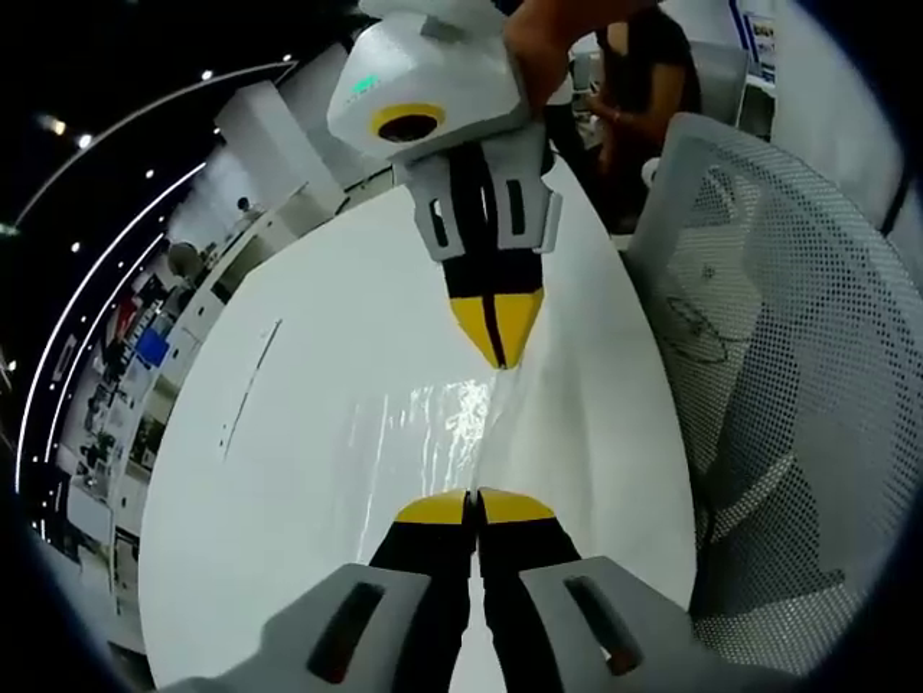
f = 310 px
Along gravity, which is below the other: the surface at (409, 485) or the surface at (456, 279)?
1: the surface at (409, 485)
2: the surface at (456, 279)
1

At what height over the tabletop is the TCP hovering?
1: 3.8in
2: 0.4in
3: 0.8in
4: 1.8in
1

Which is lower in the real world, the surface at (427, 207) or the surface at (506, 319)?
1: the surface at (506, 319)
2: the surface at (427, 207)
1

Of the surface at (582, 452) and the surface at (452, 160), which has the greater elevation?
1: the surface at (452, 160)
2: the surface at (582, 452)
1

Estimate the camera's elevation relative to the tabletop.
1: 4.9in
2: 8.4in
2

